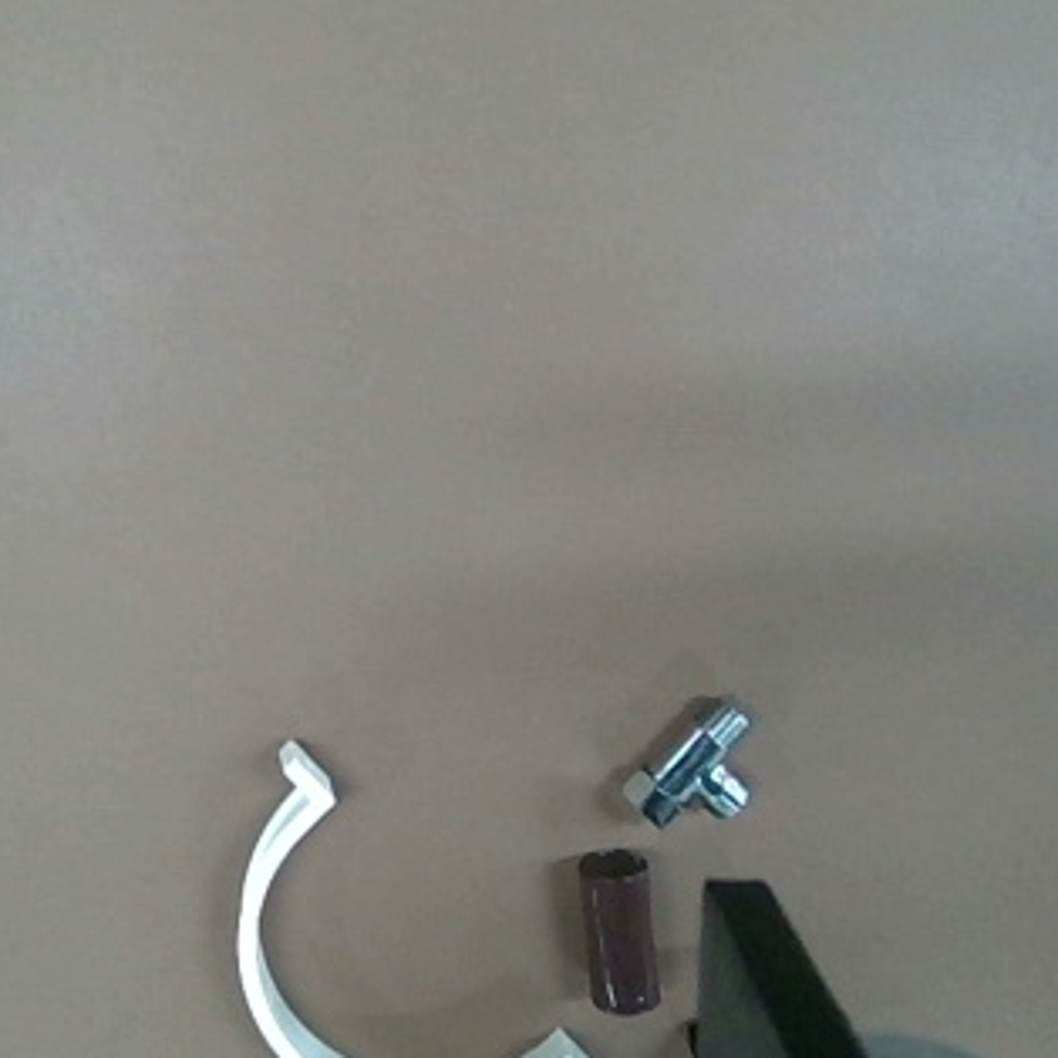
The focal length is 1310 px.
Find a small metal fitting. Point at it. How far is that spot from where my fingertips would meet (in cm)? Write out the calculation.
Where the fingertips would meet: at (316, 952), depth ≈ 16.4 cm
Small metal fitting: at (692, 773), depth ≈ 54.3 cm
Ahead = object depth - fingertip depth = 54.3 - 16.4 = 37.9 cm
Right of the fingertips ≈ 13.3 cm
Down from the fingertips ≈ 6.8 cm
Total distance = √(ahead² + right² + down²) = √(37.9² + 13.3² + 6.8²) = 40.7 cm
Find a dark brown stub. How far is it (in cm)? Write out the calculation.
Pixel: (614, 874)
Edge pixels: (611, 850), (625, 1011)
Apparent size = √((625 - 611)² + (1011 - 850)²) = 162 px
Actual size ≈ 6.6 cm
Depth = focal length · actual size / apparent size = 1310 · 6.6 / 162 = 53.4 cm
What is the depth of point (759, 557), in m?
0.55
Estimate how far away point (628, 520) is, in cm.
55.0
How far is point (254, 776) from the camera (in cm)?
55.1
